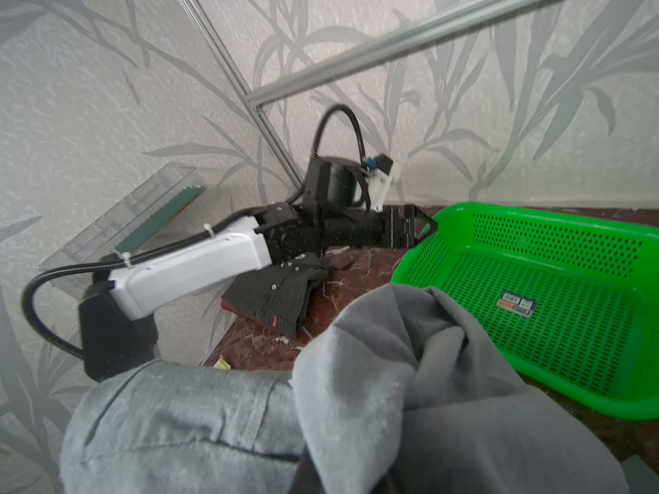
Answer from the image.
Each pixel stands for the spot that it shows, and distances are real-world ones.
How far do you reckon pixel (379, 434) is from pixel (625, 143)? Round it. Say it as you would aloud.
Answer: Twenty-seven inches
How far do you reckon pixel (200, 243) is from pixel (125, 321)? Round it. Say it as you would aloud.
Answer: Four inches
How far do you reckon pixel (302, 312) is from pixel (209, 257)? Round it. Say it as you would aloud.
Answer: Fifteen inches
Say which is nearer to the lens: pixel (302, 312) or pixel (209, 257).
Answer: Pixel (209, 257)
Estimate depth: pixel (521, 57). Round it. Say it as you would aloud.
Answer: Nineteen inches
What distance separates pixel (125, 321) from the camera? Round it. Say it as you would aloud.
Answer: Thirteen inches
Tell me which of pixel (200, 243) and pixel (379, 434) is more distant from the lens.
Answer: Pixel (200, 243)
